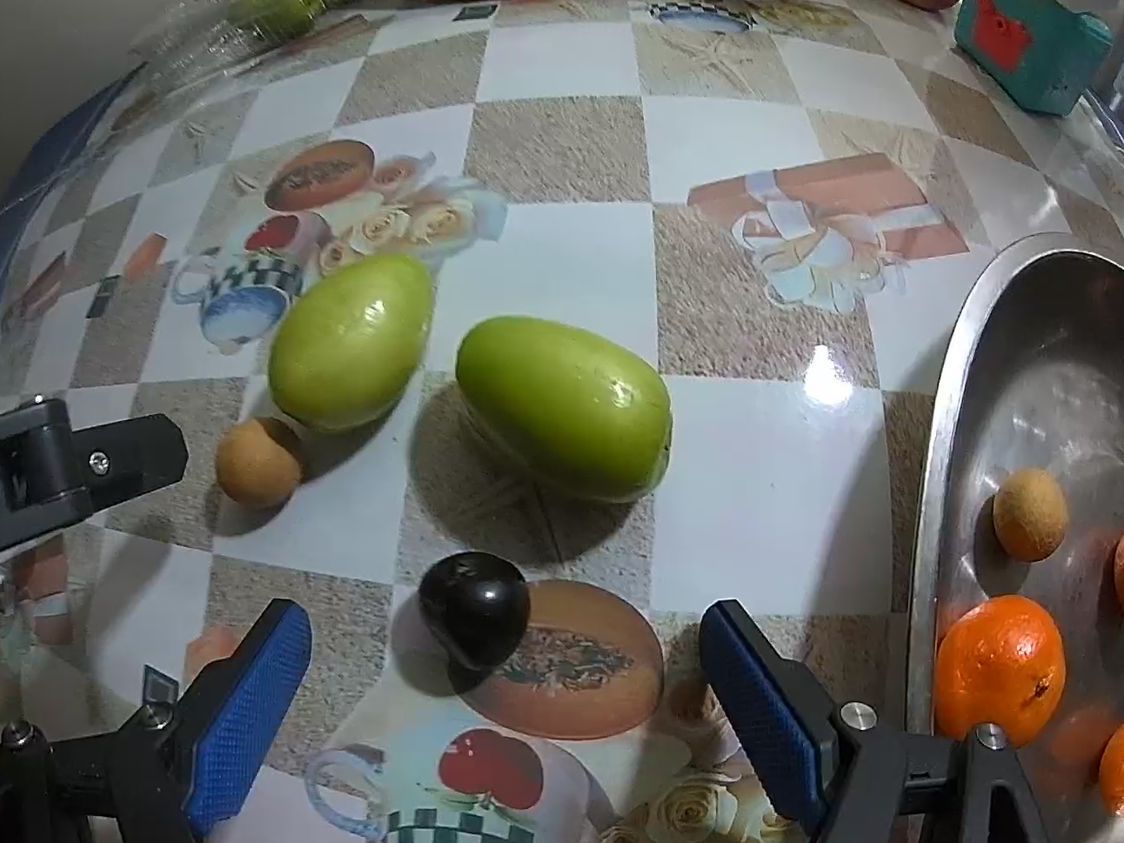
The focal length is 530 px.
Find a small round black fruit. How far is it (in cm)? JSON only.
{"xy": [472, 618], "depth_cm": 11.0}
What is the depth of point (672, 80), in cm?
16.6
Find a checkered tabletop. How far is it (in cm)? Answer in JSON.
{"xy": [554, 78], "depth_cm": 17.8}
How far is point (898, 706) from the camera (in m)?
0.099
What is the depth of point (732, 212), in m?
0.145
